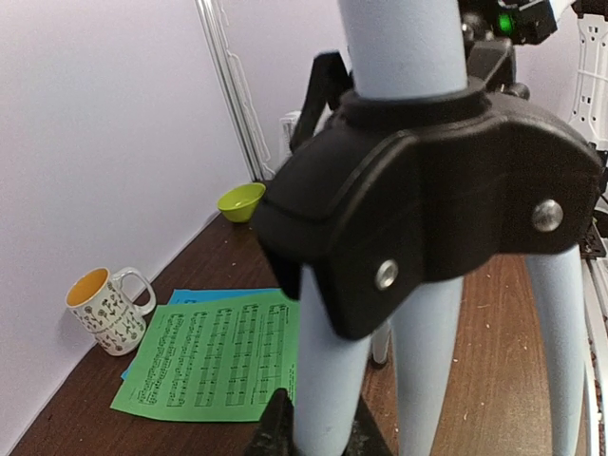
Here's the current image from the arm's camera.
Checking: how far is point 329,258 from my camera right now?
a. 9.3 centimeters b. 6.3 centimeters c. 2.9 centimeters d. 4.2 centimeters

d

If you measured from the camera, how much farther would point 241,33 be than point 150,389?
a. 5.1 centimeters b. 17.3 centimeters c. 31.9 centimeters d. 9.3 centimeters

c

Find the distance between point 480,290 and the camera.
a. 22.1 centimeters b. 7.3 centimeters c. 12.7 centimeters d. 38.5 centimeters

d

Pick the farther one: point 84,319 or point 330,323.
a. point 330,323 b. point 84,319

b

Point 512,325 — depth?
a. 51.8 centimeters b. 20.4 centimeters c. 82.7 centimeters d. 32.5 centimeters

d

